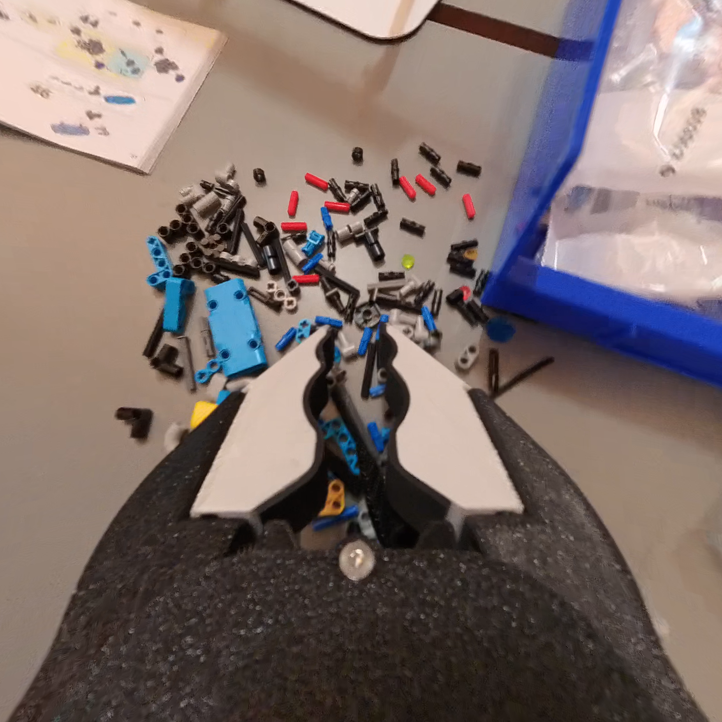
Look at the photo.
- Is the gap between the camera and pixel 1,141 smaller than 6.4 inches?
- nope
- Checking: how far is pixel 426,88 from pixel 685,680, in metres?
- approximately 0.371 metres
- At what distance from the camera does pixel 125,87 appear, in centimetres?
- approximately 21.8 centimetres
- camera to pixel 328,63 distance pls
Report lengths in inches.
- approximately 8.9 inches
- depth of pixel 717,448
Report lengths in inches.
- approximately 6.8 inches
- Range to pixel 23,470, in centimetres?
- approximately 16.8 centimetres
